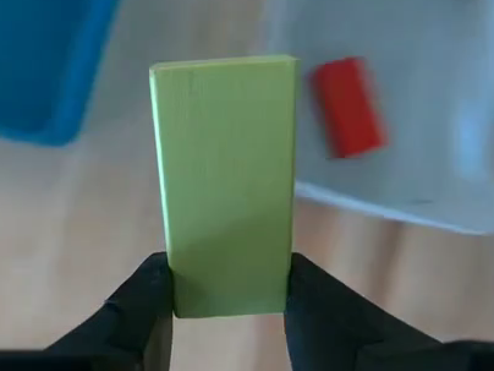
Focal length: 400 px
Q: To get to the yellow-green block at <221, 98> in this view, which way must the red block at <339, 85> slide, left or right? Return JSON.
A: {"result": "left"}
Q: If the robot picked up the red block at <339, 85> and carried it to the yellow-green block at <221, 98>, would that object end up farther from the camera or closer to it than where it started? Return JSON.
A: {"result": "closer"}
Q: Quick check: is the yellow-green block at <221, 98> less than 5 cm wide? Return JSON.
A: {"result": true}
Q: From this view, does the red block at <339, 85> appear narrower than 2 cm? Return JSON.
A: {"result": false}
